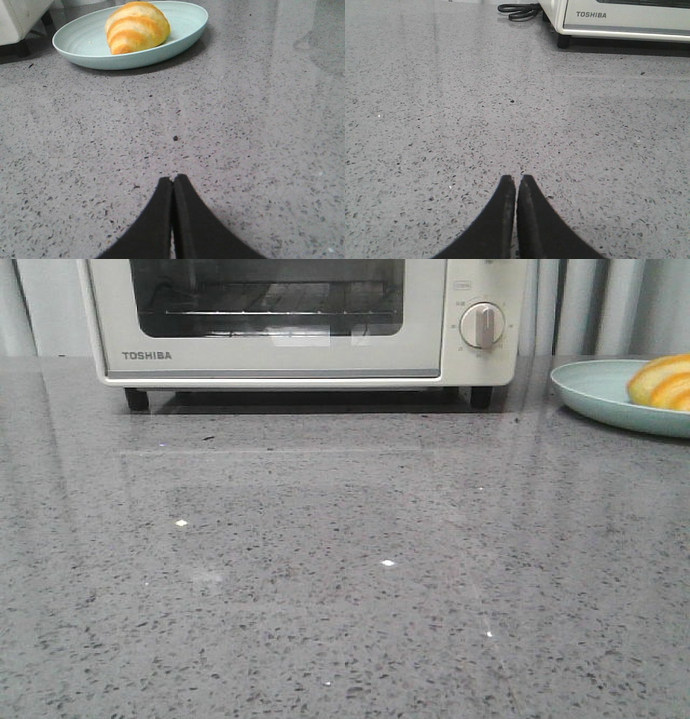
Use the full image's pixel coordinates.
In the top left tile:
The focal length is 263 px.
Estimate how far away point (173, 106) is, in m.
0.237
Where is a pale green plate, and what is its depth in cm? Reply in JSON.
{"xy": [81, 46], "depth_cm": 37.4}
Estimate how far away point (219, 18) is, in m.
0.412
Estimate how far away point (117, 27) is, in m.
0.319
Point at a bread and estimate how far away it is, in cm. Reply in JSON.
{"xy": [137, 27], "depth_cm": 31.4}
